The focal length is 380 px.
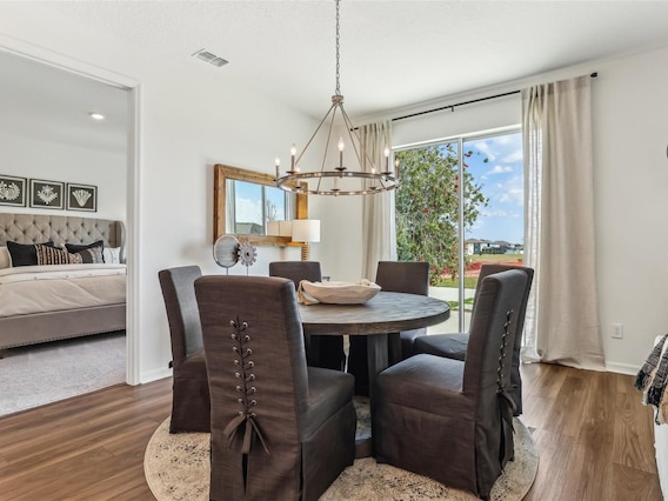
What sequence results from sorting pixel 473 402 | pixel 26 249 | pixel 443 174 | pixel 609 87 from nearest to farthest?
pixel 473 402
pixel 609 87
pixel 443 174
pixel 26 249

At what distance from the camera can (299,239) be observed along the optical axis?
4.00m

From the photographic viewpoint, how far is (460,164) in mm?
4134

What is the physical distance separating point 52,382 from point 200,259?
57.3 inches

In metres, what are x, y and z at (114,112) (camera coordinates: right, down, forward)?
(-2.60, -1.64, 4.57)

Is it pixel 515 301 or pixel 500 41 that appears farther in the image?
pixel 500 41

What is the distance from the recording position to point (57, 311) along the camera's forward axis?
4.01 meters

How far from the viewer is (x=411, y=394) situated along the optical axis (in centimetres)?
173

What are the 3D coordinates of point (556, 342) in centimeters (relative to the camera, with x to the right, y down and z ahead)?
(202, 84, 336)

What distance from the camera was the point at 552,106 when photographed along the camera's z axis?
3.42 meters

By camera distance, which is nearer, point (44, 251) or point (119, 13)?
point (119, 13)

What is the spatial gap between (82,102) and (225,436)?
4306mm

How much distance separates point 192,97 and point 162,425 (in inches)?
106

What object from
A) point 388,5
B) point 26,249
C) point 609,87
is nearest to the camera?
point 388,5

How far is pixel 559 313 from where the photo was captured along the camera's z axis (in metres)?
3.36

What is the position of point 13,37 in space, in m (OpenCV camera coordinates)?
(-2.04, -1.36, 2.47)

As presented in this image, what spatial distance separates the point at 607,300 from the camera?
322cm

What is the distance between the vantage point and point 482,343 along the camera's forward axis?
1552 millimetres

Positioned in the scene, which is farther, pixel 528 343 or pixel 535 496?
pixel 528 343

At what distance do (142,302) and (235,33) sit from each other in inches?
87.6

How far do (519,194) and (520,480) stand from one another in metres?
2.86

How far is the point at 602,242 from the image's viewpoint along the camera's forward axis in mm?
3247

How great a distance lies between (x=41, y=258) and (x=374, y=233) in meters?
4.47
